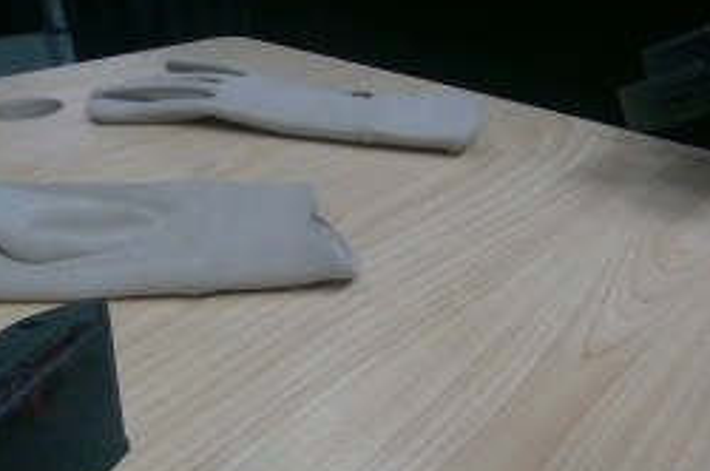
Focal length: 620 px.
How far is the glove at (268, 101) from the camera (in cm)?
40.3
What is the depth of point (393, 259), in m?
0.26
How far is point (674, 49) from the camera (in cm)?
35.0
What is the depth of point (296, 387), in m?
0.19
